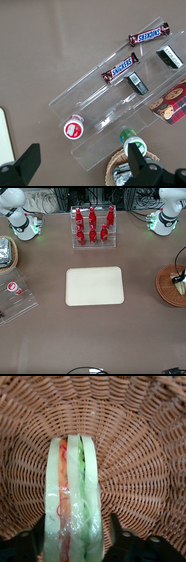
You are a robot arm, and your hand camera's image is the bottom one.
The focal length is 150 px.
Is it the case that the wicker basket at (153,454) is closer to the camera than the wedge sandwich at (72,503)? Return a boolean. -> false
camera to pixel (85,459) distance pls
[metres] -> 0.15 metres
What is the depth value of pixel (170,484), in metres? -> 0.19 metres
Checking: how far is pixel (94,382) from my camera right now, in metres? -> 0.16 metres
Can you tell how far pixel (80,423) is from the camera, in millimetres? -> 180 millimetres
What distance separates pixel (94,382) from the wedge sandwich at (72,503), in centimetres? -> 13 centimetres
